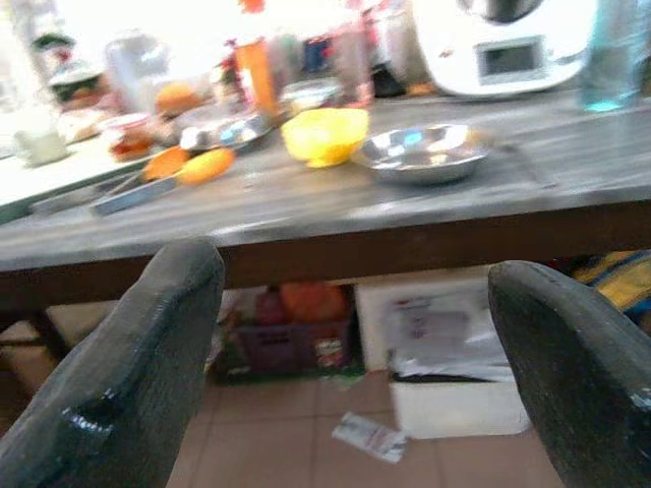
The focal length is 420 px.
the spot at pixel (451, 442) depth (from camera):
945 millimeters
more remote of the spot at pixel (11, 72) and the spot at pixel (629, 32):
the spot at pixel (11, 72)
the spot at pixel (320, 233) camera range:
409 millimeters
camera-to-spot at pixel (397, 404) distance:
901 millimeters
Euclidean the spot at pixel (629, 32)–the spot at pixel (451, 442):
851 millimeters
the spot at pixel (39, 409) depth value:
55 millimeters
